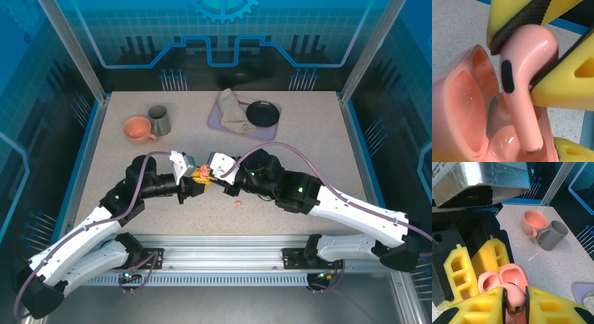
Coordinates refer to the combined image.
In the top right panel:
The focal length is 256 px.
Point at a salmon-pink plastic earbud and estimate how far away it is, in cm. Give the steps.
Position in the image: (524, 100)
Edge pixels: (516, 133), (533, 24)
Apparent size = √((533 − 516)² + (133 − 24)²) = 110 px
Actual size ≈ 2.7 cm
Depth = focal length × actual size / apparent size = 256 × 2.7 / 110 = 6.3 cm
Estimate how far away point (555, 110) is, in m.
0.471
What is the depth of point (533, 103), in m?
0.067
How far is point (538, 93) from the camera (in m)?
0.062
